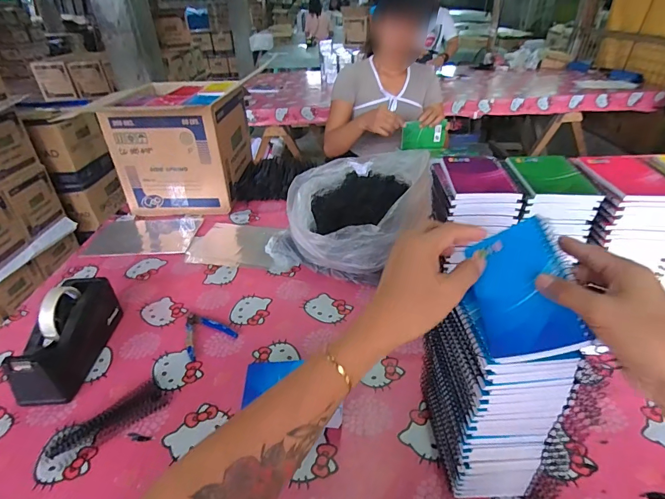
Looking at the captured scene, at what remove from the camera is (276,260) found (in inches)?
36.14

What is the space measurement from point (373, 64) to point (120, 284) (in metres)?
1.124

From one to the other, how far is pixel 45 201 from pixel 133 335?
1925 millimetres

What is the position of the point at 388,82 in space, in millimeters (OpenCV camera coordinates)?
(209, -620, 1430)

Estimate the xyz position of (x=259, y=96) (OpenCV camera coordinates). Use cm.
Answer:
(-49.9, -105.2, 264.2)

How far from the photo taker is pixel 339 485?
1.547 feet

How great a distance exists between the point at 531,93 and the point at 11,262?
308.7cm

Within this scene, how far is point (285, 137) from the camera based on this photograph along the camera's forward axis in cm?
251.4

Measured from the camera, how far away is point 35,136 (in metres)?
2.152

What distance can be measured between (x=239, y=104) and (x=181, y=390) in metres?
0.854

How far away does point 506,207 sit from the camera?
1.599 feet

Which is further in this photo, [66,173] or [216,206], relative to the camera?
[66,173]

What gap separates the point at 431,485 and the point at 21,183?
242.1cm

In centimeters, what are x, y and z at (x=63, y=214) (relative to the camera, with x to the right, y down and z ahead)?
(-159.6, -20.5, 228.8)

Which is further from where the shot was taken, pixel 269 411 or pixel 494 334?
pixel 494 334

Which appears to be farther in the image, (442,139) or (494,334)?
(442,139)

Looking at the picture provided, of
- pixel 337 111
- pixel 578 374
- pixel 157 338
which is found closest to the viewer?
pixel 578 374

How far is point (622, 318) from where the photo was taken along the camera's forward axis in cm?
27.2

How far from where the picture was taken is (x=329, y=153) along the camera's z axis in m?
1.366

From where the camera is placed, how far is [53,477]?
493 mm

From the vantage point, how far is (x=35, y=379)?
55.3cm

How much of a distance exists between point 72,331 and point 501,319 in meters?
0.617

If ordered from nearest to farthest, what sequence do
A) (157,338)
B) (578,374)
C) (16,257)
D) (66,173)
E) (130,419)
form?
(578,374) < (130,419) < (157,338) < (16,257) < (66,173)
